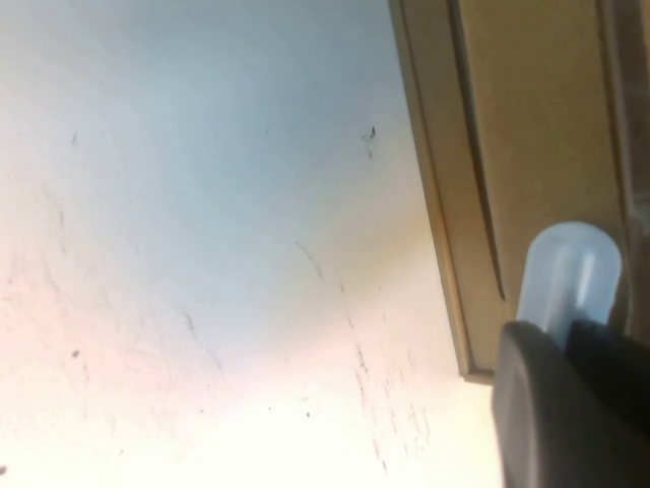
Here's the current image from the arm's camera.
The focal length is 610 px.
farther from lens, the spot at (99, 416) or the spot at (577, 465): the spot at (99, 416)
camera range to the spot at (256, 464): 24.8 cm
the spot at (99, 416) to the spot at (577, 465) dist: 16.5 cm
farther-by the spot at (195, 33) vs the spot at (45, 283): 4.4 cm
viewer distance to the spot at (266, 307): 25.4 cm
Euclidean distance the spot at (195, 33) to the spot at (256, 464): 16.9 cm
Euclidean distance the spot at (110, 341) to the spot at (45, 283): 2.9 cm
